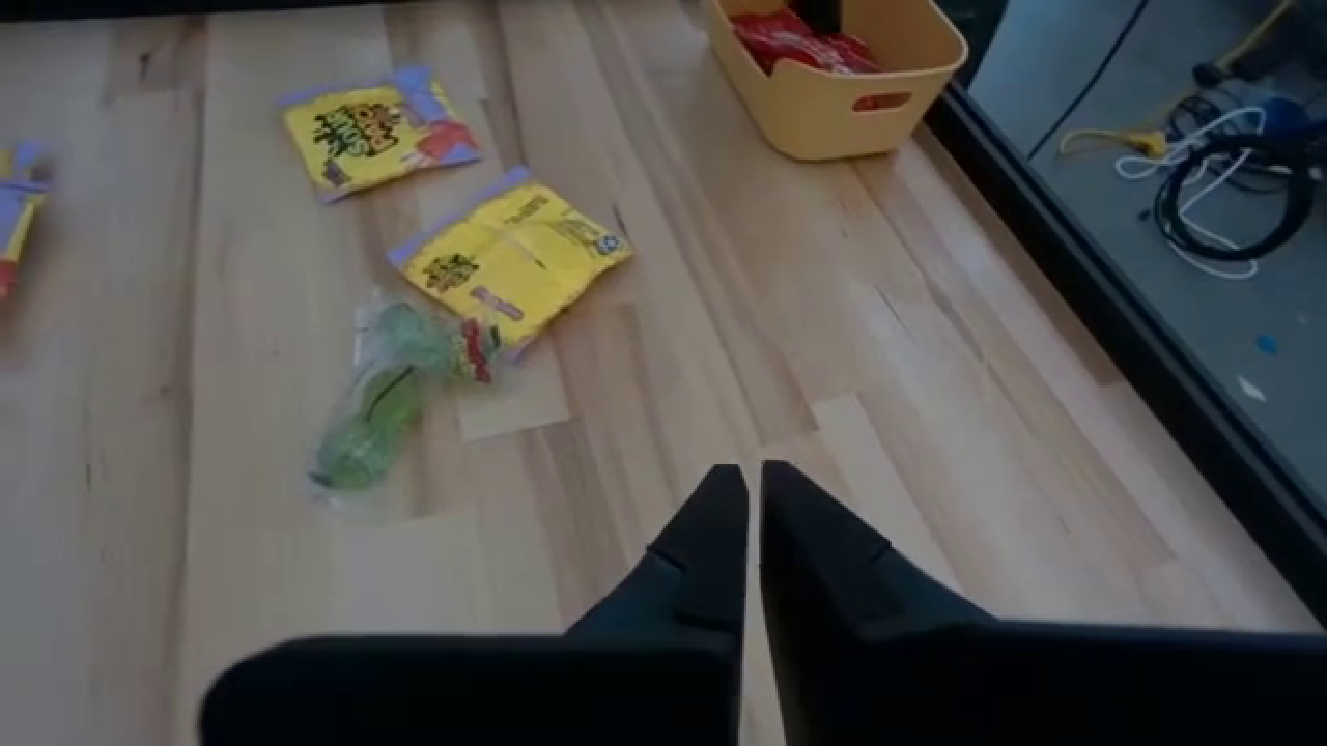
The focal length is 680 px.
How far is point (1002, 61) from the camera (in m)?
2.066
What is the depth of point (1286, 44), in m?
2.263
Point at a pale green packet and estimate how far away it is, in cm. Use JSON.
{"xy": [384, 405], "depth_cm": 24.5}
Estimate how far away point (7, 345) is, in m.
0.253
